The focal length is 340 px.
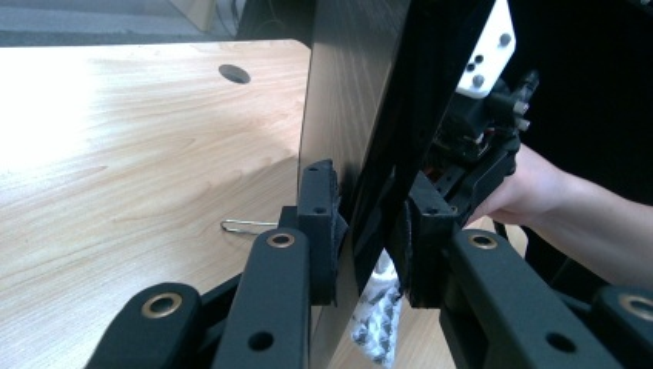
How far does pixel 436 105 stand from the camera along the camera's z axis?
6.7 centimetres

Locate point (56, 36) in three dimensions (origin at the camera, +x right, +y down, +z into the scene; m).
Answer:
(-1.096, -0.603, 1.347)

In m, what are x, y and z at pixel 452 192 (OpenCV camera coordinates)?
(0.075, 0.005, 0.200)

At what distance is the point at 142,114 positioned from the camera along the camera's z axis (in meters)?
0.373

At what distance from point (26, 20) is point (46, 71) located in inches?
56.51

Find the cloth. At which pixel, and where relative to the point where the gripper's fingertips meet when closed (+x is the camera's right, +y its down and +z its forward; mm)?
(378, 312), offset (21, 75, 88)

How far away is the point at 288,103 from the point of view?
0.525m

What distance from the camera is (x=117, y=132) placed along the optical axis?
1.117 ft

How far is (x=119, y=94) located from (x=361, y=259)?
396mm

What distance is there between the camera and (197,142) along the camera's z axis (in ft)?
1.255

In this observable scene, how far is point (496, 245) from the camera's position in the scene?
0.074 metres

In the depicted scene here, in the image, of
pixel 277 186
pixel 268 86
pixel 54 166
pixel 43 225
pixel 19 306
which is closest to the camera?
pixel 19 306

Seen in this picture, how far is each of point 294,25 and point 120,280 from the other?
138.4cm

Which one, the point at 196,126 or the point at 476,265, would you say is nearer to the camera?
the point at 476,265

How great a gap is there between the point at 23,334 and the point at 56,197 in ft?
0.356

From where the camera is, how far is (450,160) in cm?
20.5

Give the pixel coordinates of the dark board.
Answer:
(362,99)

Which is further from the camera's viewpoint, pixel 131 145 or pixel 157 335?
pixel 131 145

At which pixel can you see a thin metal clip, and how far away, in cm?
(247, 225), 33.6 cm

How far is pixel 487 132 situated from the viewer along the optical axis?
0.196 m
